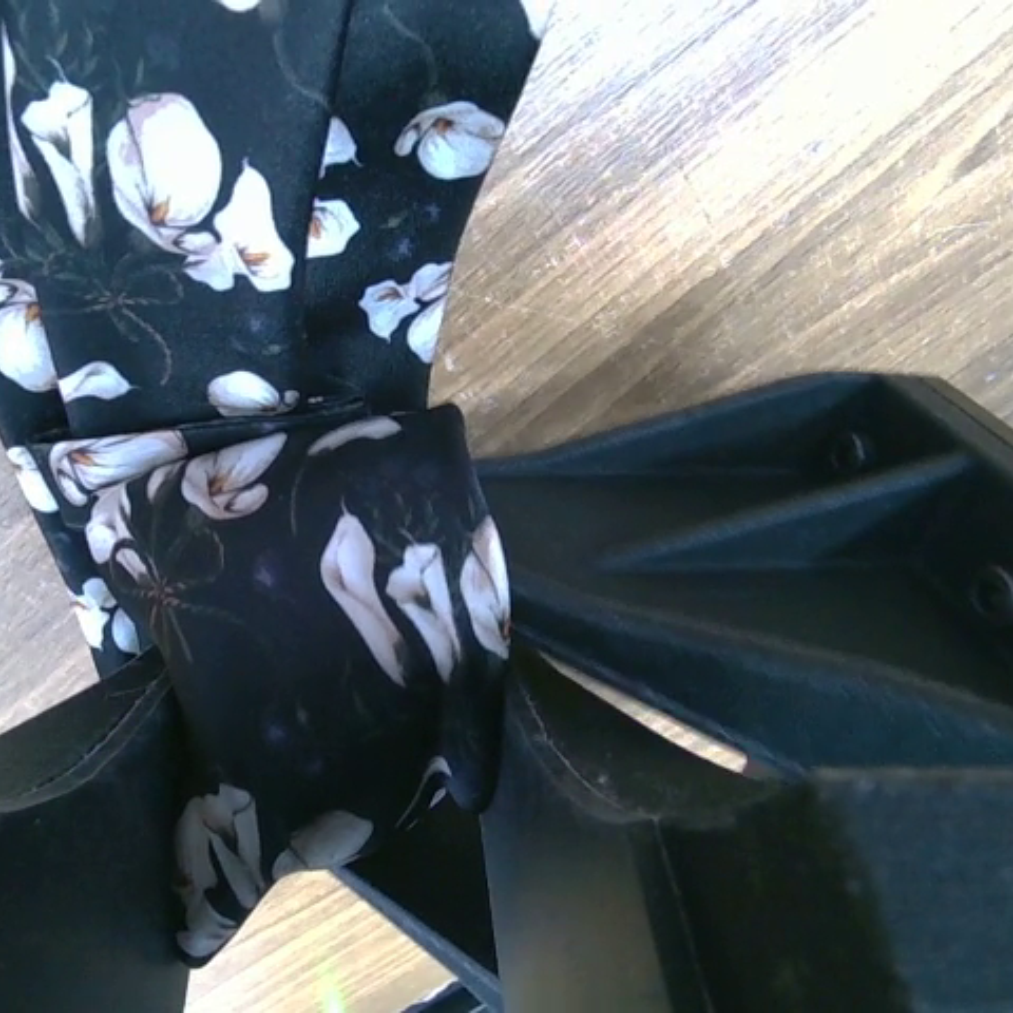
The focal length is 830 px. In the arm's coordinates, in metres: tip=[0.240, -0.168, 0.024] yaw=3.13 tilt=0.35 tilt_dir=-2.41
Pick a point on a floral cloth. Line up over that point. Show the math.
Floral cloth: pixel (199, 201)
Going straight down, the gripper lands at: (336, 581)
Error right in the picture: about -0.017 m
Error up in the picture: about 0.077 m
Picture right, in the arm's axes = (cos(yaw), sin(yaw)) = (cos(3.13), sin(3.13)) = (-1.000, 0.012)
Picture up, in the arm's axes = (-sin(yaw), cos(yaw)) = (-0.012, -1.000)
Move = error right * picture right + error up * picture up = -0.017 * (-1.000, 0.012) + 0.077 * (-0.012, -1.000) = (0.016, -0.077) m
Goal = tip + move = (0.240, -0.168) + (0.016, -0.077) = (0.256, -0.245) m
Distance to move = sqrt(0.016^2 + (-0.077)^2) = 0.079 m
Lined up before the move (within 0.02 m)? 0.079 >= 0.02, so no
